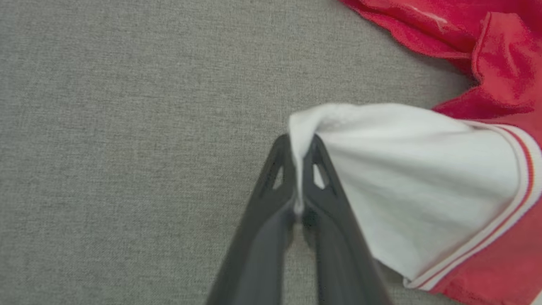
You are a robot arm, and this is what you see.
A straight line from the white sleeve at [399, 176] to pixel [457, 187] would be 1.0 in long.
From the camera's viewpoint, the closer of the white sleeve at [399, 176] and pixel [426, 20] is the white sleeve at [399, 176].
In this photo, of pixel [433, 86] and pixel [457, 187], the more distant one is pixel [433, 86].
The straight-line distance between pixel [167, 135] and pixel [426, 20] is 7.3 in.
